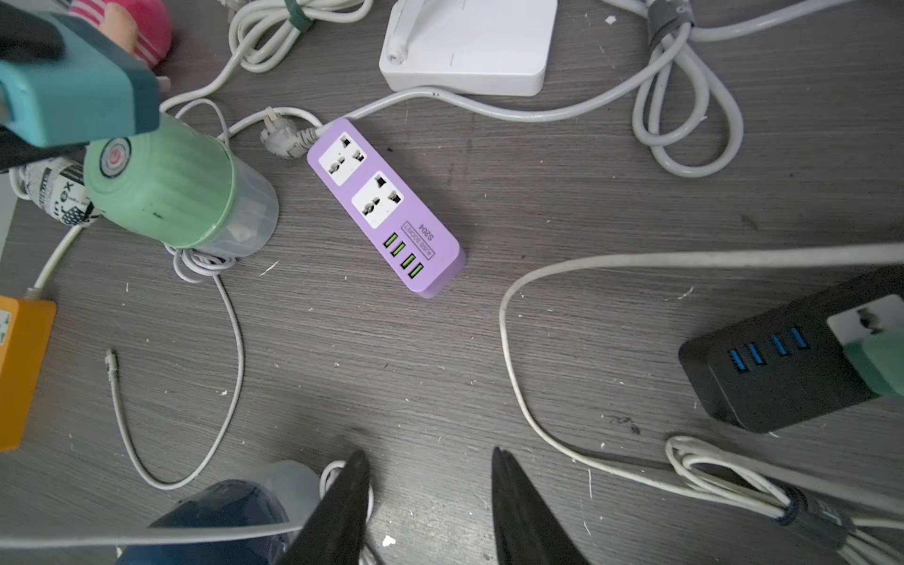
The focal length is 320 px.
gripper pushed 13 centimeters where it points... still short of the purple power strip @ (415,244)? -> yes
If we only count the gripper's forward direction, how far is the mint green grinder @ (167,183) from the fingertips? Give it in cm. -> around 15.3 centimeters
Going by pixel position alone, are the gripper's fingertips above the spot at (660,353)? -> no
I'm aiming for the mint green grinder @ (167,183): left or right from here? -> left
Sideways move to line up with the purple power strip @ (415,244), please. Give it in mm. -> left: 17 millimeters
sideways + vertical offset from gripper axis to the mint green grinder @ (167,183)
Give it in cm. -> left: 18.0 centimeters / up: 5.1 centimeters
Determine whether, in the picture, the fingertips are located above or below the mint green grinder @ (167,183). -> below
